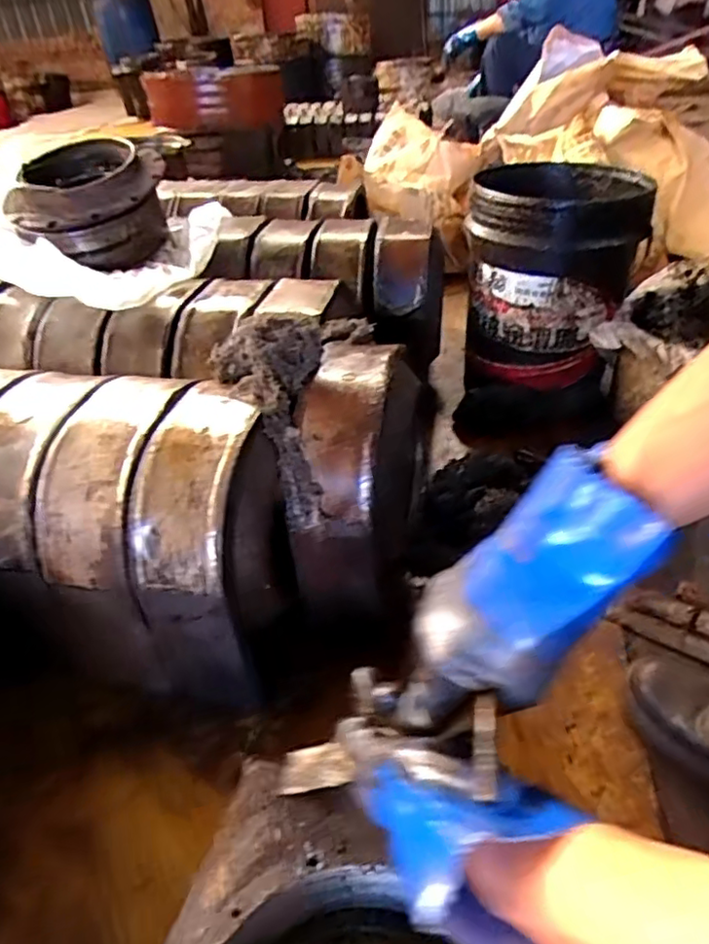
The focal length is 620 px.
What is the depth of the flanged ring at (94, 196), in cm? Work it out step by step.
Edge pixels: (3, 214), (165, 215)
Real span ≈ 27.2 cm
Span in pixels = √((165 − 3)² + (215 − 214)²) = 162 px
Depth = focal length × real span / span in pixels = 620 × 27.2 / 162 = 104.1 cm
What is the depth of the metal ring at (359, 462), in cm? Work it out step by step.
Edge pixels: (365, 344), (358, 614)
Real span ≈ 31.4 cm
Span in pixels = √((365 − 358)² + (614 − 344)²) = 270 px
Depth = focal length × real span / span in pixels = 620 × 31.4 / 270 = 72.1 cm
